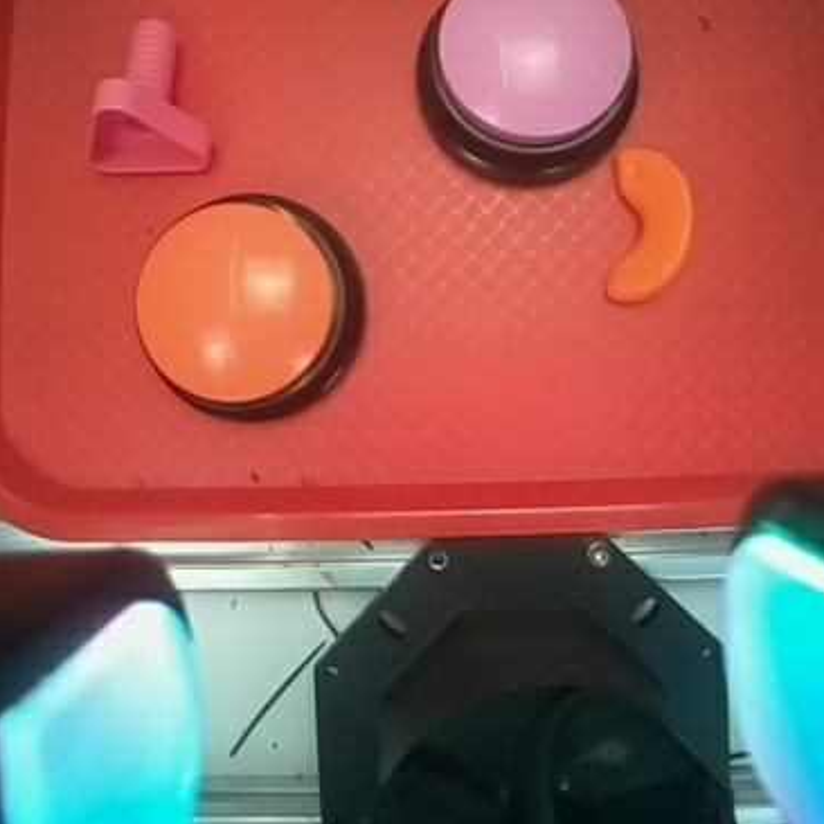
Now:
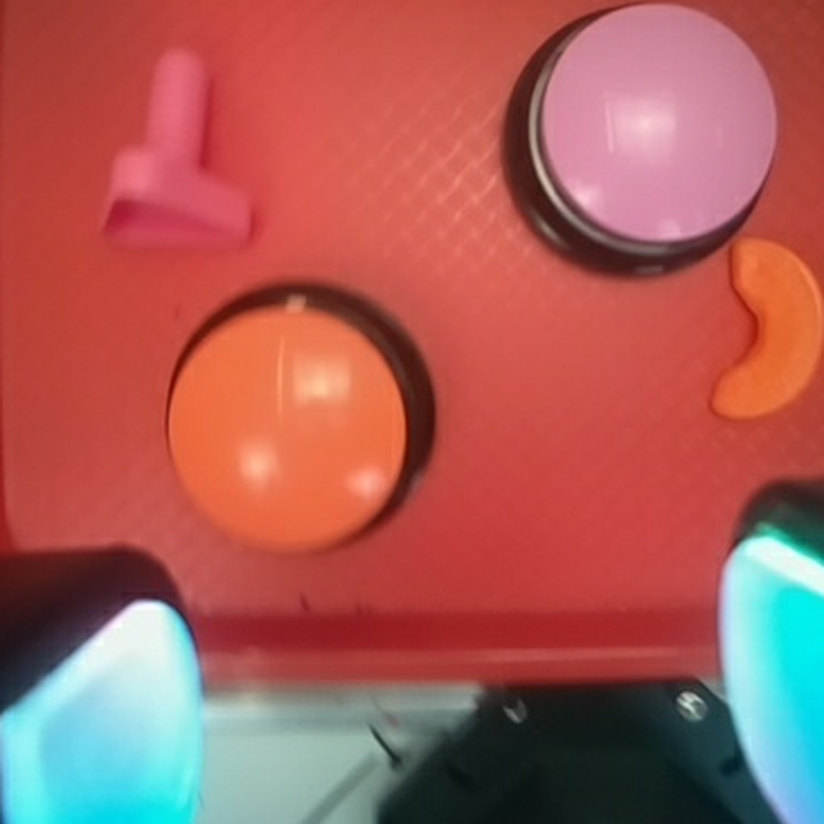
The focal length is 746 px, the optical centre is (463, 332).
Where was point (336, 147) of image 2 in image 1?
[281, 92]
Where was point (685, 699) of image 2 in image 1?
[594, 551]
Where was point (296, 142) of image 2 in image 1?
[248, 90]
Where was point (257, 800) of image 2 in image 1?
[216, 675]
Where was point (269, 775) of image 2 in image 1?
[226, 649]
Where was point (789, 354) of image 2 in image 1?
[668, 244]
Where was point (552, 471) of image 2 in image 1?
[470, 355]
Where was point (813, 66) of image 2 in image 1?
[676, 13]
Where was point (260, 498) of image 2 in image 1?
[210, 358]
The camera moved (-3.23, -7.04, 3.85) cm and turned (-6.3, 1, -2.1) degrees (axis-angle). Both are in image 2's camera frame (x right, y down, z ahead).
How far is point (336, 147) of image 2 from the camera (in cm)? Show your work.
Match in image 1: (281, 92)
Lens distortion: small
With the camera's turn undone = (281, 92) rotated by (6.3, -1, 2.1) degrees = (270, -11)
Disparity in y = -11 − 147 = -158 px
Pixels from centre = -11 − 332 = -343 px
Depth = (focal length × move down − pixels from centre × move ahead) ÷ disparity = (746 × (-7.04) − (-343) × 3.85) ÷ (-158) = (-5251.84 − (-1320.55)) ÷ (-158) = -3931.29 ÷ (-158) = 24.9 cm
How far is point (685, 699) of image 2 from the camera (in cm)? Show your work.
Match in image 1: (594, 551)
Lens distortion: too large to triangulate
Estimated depth ≈ 24.3 cm
